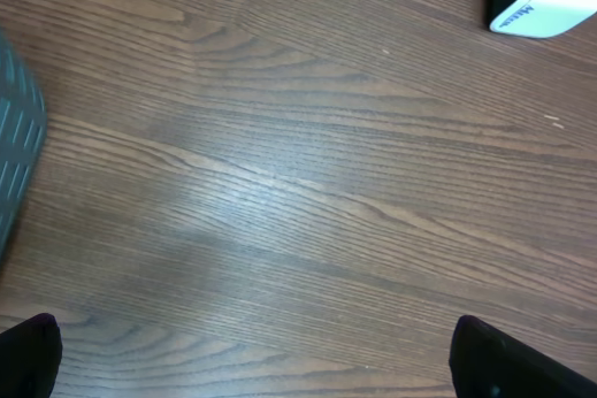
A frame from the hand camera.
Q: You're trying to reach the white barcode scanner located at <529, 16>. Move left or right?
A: From what I can see, right.
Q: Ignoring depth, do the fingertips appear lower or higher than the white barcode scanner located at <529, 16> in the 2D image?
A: The fingertips are lower in the 2D image.
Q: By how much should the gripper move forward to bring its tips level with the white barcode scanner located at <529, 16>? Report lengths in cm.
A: I'd say 34.3 centimetres.
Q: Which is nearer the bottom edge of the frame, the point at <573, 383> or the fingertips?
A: The point at <573, 383> is closer to the bottom edge than the fingertips.
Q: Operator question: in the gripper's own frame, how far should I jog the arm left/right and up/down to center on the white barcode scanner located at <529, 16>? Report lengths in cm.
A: You'd move 27.7 centimetres to the right and 7.7 centimetres up.
